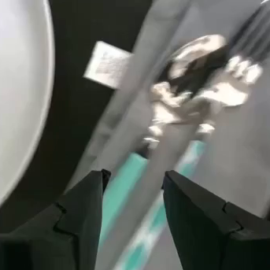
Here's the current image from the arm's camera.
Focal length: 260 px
Within 5 centimeters, is the end effector aimed at the fork at (260, 32)? Yes or no? Answer: no
Teleop check: in the wrist view, should I jog up or down to line up with the spoon at (198, 59), and how far? Measure in centimetres. A rough figure will do. Leave out the unit. Count down as positive. Answer: -5
How far ahead of your fingertips is the spoon at (198, 59), counting only the way the gripper faces? Measure in centimetres. A rough figure will do. Leave out the unit. Answer: 8
